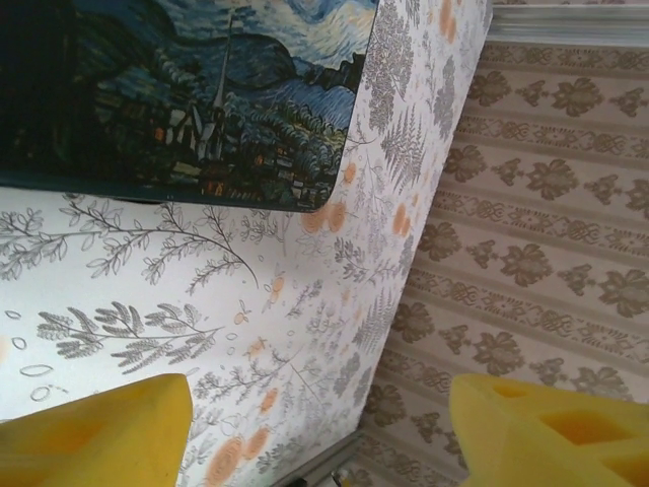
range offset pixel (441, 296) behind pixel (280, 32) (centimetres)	52.8
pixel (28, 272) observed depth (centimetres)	13.9
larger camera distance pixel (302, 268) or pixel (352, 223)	pixel (352, 223)
